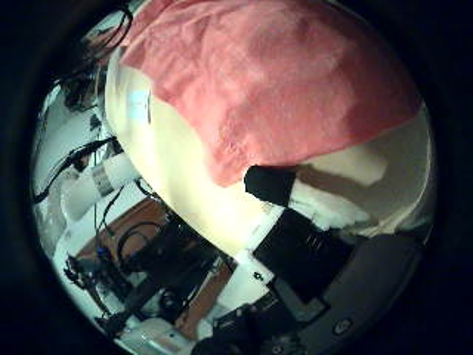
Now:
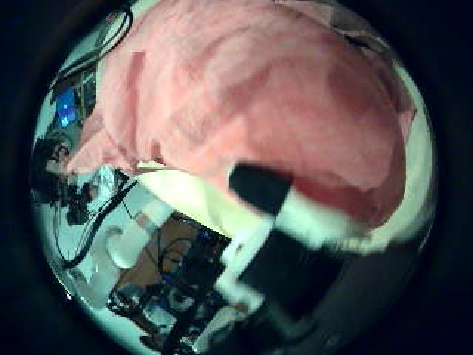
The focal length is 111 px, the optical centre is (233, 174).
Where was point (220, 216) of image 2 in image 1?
[163, 161]
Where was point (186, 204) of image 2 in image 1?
[137, 150]
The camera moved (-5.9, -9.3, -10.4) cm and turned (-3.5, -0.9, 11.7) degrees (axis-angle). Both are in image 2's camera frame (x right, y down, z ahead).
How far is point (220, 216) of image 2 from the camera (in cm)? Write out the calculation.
Match in image 1: (163, 161)
Lens distortion: too large to triangulate
Estimated depth ≈ 22.3 cm
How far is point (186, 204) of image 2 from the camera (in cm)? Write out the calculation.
Match in image 1: (137, 150)
Lens distortion: too large to triangulate
Estimated depth ≈ 26.3 cm
